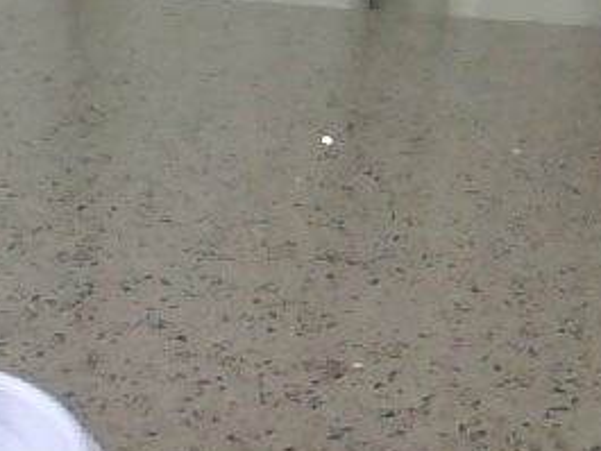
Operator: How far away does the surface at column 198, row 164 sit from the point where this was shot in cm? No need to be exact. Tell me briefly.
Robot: Looks like 40cm.
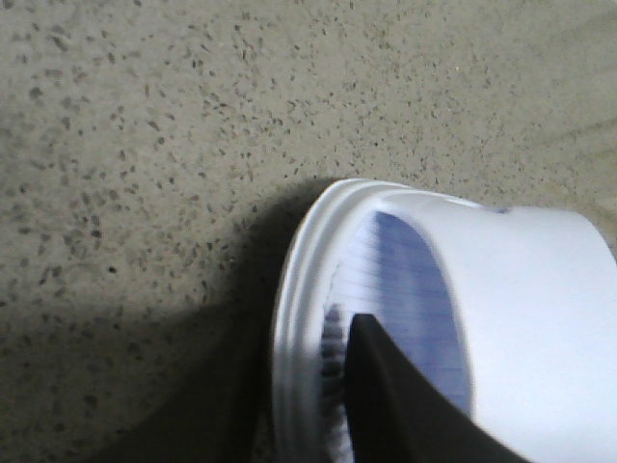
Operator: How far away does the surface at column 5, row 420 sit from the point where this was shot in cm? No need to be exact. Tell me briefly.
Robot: Looks like 9cm.
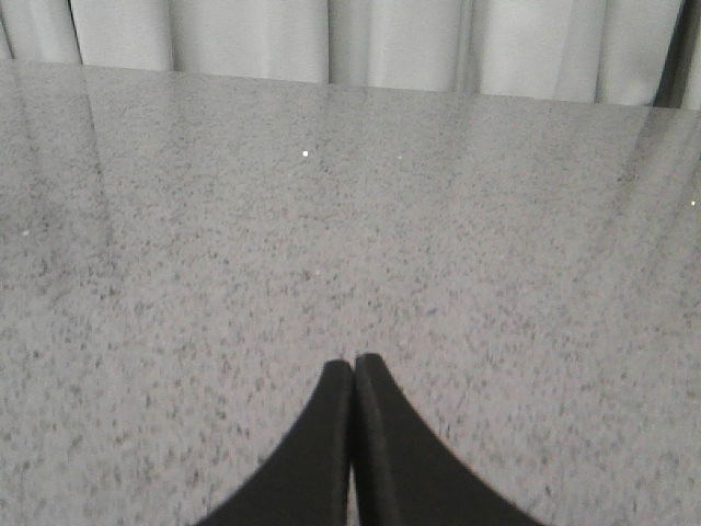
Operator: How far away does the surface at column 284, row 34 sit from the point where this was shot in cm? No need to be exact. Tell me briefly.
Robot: Looks like 56cm.
